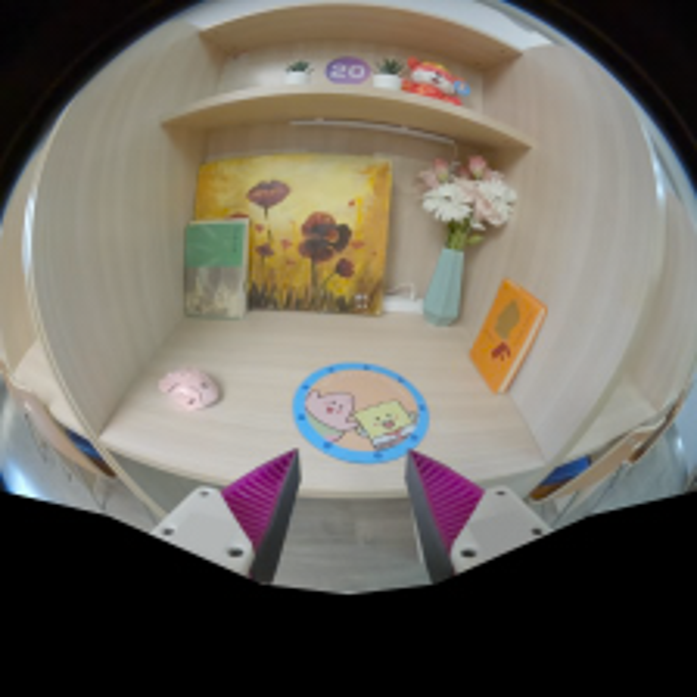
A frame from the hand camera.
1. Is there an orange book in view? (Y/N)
Y
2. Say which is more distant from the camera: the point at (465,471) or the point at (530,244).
Of the two, the point at (465,471) and the point at (530,244), the farther is the point at (530,244).
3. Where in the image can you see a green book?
(216,269)
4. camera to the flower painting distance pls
Relative to the camera, the flower painting sits at a depth of 23.2 inches.
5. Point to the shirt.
I don't see any shirt in this image.
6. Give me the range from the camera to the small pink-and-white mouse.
The camera is separated from the small pink-and-white mouse by 14.7 inches.
